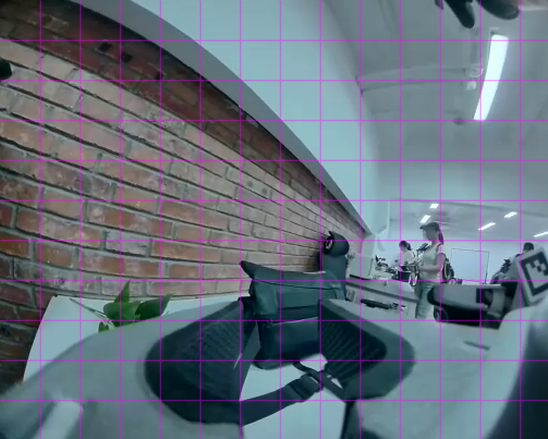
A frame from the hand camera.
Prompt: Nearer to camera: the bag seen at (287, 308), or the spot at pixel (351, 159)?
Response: Looks like the bag seen at (287, 308).

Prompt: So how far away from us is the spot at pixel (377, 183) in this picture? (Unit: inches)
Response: Approximately 93.6 inches.

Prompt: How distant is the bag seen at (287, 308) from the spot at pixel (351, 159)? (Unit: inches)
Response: Straight line: 48.7 inches.

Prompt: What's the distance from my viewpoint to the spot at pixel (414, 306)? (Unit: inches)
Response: Its depth is about 37.9 inches.

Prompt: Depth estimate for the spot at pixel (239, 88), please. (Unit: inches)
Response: 16.7 inches or so.

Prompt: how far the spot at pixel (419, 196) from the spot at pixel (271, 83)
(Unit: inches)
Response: It's about 113.5 inches.

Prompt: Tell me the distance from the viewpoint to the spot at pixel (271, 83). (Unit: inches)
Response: Around 18.6 inches.

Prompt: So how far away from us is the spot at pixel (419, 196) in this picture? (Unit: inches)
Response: It's about 82.9 inches away.

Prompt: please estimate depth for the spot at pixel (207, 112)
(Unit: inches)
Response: Depth: 18.3 inches.

